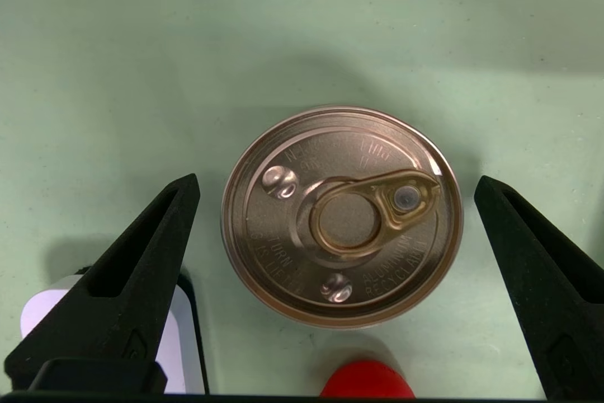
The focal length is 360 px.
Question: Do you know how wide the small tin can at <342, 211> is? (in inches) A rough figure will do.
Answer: 3 in.

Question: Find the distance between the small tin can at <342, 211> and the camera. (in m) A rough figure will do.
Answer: 0.10 m.

